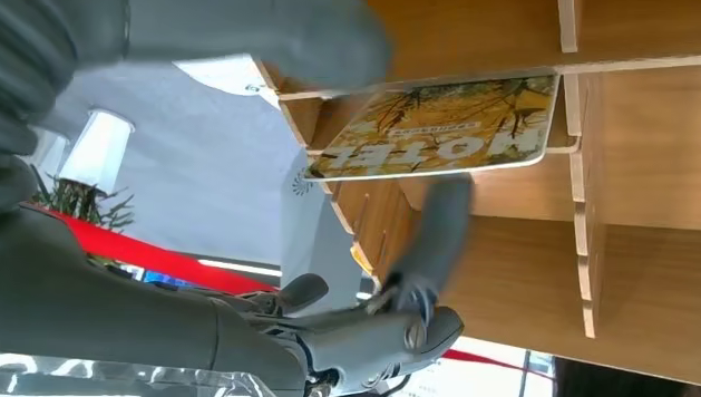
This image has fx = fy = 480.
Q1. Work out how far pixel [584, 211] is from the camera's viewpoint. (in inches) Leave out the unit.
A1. 6.1

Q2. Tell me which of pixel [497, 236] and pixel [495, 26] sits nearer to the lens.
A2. pixel [495, 26]

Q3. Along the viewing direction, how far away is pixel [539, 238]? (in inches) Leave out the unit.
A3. 9.1

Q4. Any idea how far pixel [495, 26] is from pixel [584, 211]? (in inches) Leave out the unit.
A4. 2.6

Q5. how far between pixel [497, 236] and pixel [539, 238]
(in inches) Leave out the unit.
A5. 0.8

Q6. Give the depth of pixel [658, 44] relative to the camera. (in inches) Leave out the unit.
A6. 4.4

